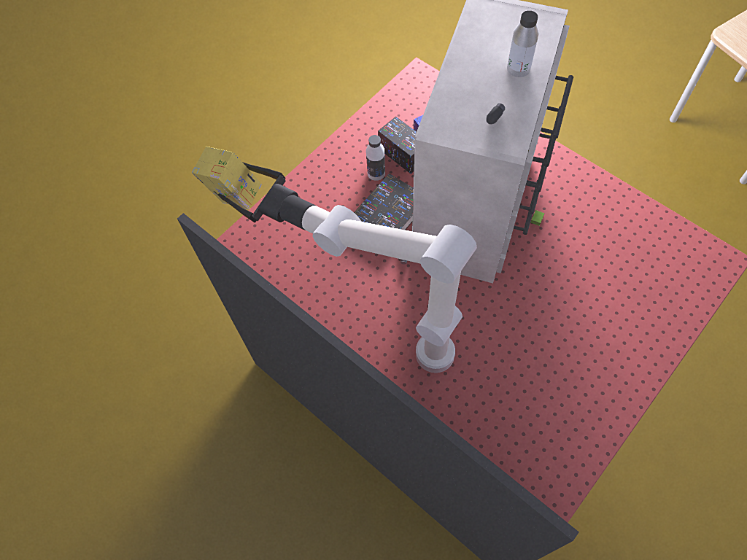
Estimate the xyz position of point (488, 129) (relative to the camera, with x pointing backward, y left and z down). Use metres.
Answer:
(-1.278, -0.214, -0.281)

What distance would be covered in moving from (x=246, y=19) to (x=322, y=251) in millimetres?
1955

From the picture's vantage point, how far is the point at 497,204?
1367 mm

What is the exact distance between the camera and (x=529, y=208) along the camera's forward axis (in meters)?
1.57

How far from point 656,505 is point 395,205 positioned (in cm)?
130.4

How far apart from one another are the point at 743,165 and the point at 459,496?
6.376 feet

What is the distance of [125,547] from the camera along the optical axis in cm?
216.2

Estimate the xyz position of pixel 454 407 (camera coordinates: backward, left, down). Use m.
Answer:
(-1.518, -0.178, 0.282)

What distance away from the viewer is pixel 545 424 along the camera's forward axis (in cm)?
149.4

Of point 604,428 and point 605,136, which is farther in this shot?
point 605,136

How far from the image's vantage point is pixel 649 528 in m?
2.13

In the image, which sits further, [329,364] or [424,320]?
[329,364]

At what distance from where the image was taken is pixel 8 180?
283.6 centimetres

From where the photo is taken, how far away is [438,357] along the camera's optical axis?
59.82 inches

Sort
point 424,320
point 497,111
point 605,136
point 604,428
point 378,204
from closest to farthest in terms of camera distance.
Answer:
point 497,111 < point 424,320 < point 604,428 < point 378,204 < point 605,136

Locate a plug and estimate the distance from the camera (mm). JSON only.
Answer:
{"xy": [495, 114], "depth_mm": 1268}

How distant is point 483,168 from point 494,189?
2.51 inches

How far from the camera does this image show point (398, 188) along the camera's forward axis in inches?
69.01

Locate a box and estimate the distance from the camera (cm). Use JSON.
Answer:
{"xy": [399, 143], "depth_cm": 176.1}
